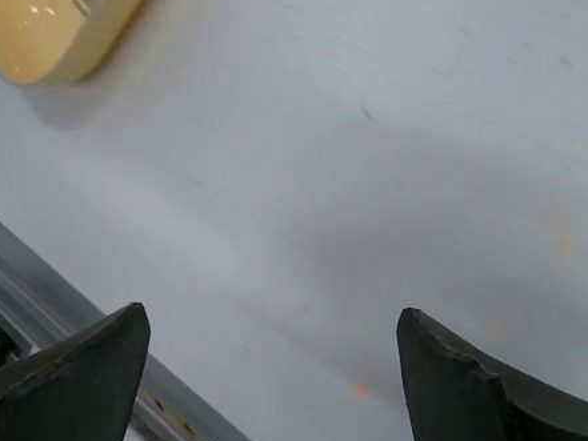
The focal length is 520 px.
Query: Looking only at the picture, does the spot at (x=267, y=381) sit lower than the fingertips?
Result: Yes
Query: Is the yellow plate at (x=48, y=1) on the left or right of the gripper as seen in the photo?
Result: Left
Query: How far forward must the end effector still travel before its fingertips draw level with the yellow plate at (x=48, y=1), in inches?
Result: 9.6 inches
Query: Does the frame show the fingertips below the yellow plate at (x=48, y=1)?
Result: Yes
